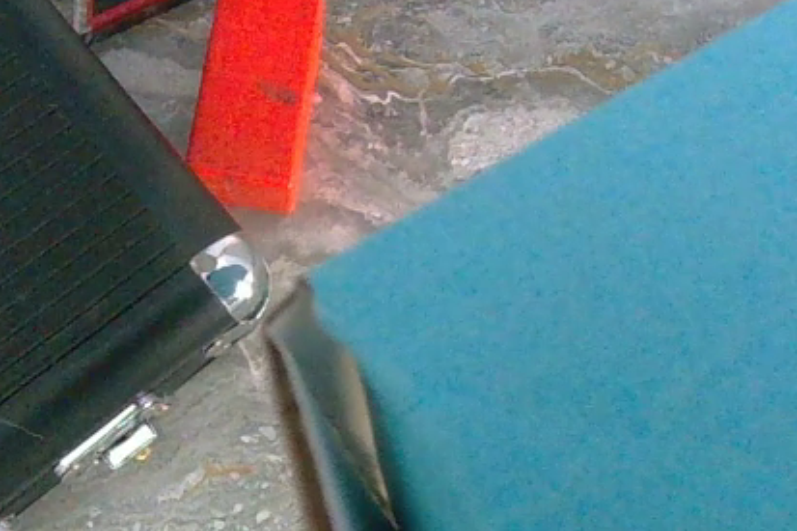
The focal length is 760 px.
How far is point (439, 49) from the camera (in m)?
0.257
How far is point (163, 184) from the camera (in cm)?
16.8
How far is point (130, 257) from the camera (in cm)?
16.4
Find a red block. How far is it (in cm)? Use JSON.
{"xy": [261, 72], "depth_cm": 21.3}
